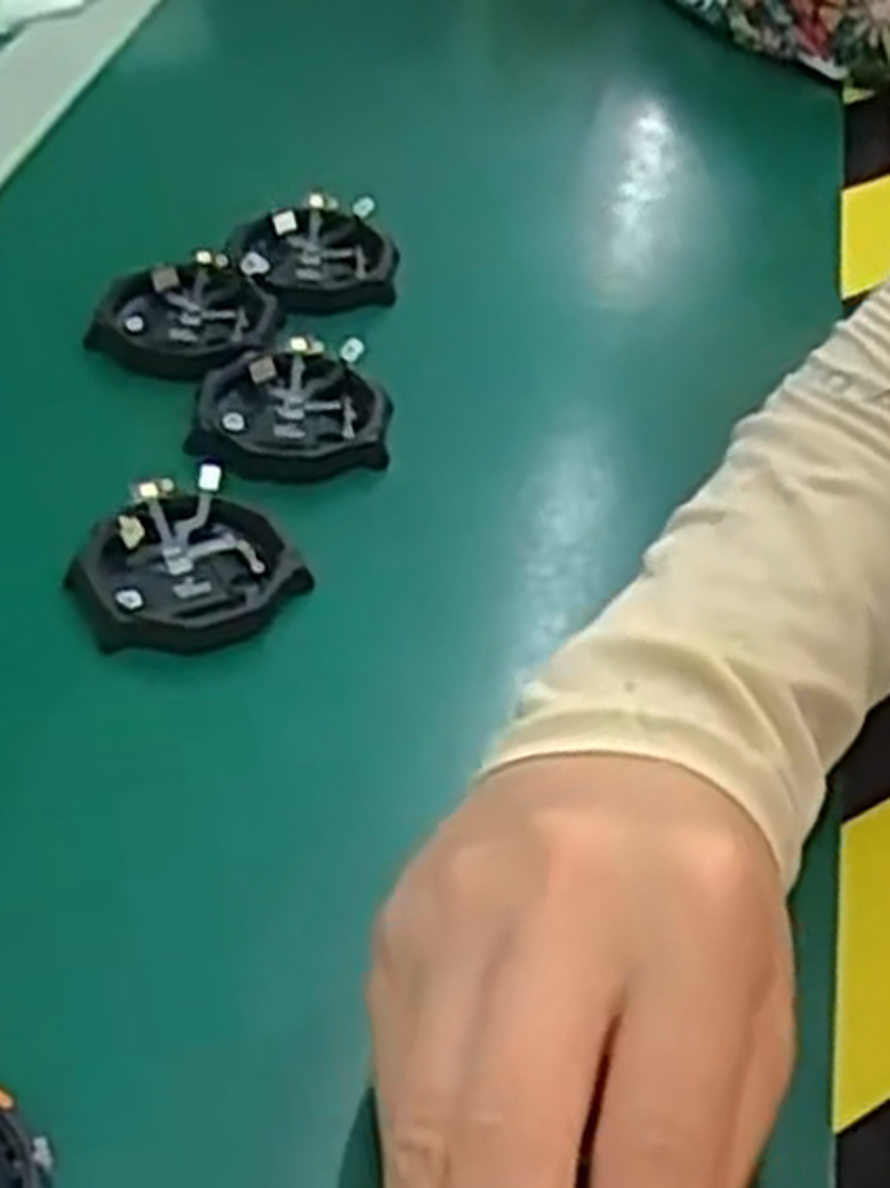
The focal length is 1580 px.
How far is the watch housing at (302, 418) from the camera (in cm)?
42.9
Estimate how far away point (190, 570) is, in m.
0.381
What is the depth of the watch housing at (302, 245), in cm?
48.5
